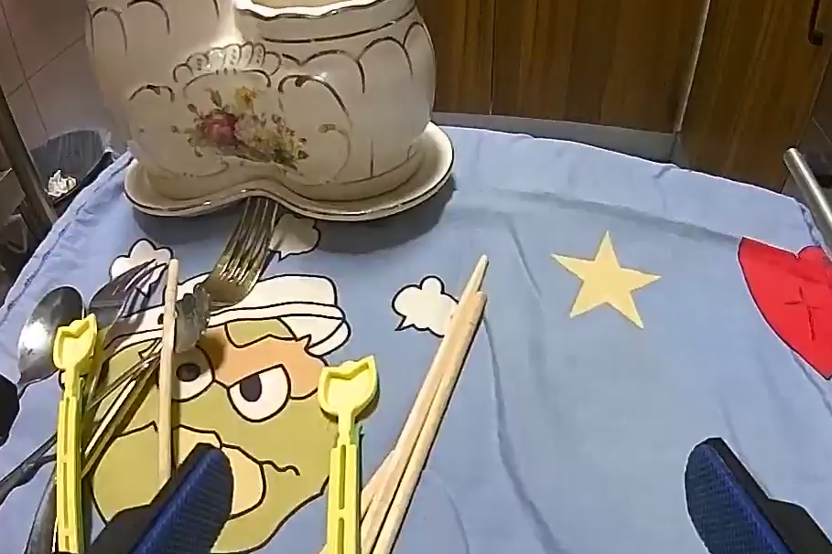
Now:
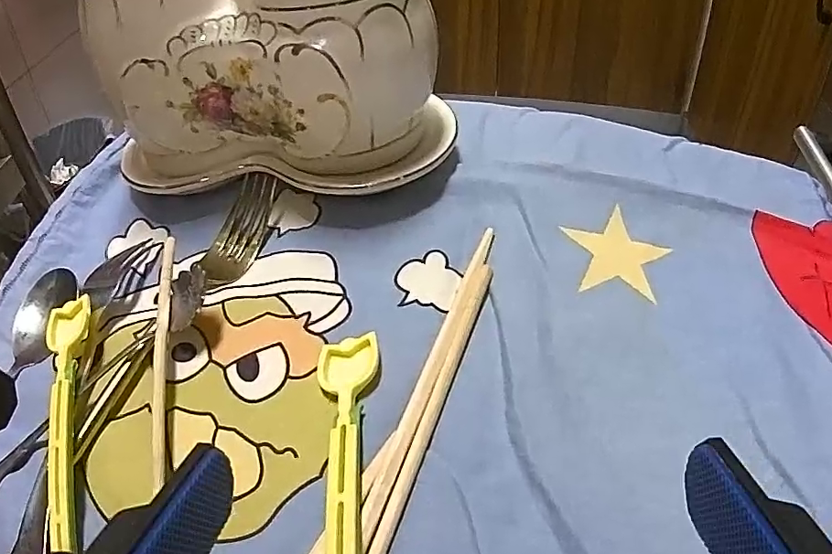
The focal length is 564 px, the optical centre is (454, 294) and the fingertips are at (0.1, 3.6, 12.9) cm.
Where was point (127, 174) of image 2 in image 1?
[131, 194]
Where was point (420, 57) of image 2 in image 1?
[419, 88]
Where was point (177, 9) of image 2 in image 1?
[183, 37]
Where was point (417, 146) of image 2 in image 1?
[415, 174]
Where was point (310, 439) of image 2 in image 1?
[311, 457]
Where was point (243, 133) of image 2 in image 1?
[246, 159]
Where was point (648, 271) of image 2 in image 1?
[636, 297]
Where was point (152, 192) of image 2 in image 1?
[155, 213]
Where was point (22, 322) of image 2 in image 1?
[28, 338]
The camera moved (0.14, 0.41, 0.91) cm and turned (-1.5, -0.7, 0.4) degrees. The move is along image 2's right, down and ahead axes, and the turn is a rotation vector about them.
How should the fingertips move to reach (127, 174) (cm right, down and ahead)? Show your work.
Match in image 1: (131, 194)
Lens distortion: too large to triangulate
Estimated depth ≈ 26.2 cm
Right of the camera ≈ -17.6 cm
Down from the camera ≈ -6.5 cm
From the fingertips = (right, down, depth) - fingertips = (-17.6, -6.5, 26.2) - (0.1, 3.6, 12.9) = (-17.7, -10.1, 13.3) cm
Between the fingers? no
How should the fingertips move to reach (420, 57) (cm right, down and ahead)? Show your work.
Match in image 1: (419, 88)
Lens distortion: too large to triangulate
Estimated depth ≈ 22.7 cm
Right of the camera ≈ -1.4 cm
Down from the camera ≈ -10.2 cm
From the fingertips = (right, down, depth) - fingertips = (-1.4, -10.2, 22.7) - (0.1, 3.6, 12.9) = (-1.5, -13.8, 9.8) cm
Between the fingers? no
